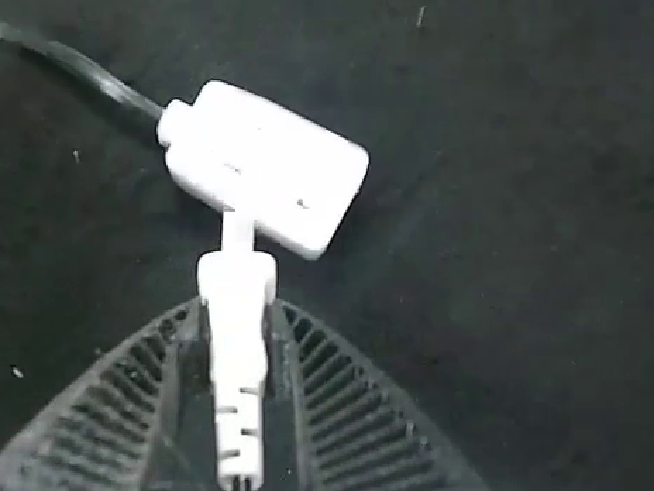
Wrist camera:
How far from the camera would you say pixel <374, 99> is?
Looks like 0.19 metres.

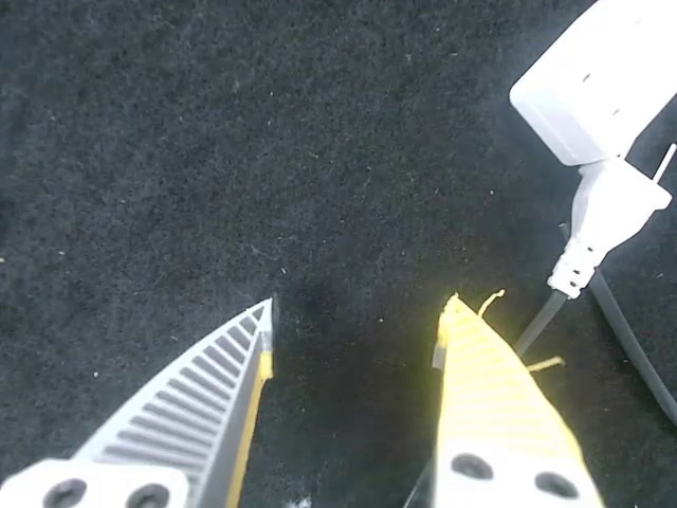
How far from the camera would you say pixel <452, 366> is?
Looks like 0.10 metres.

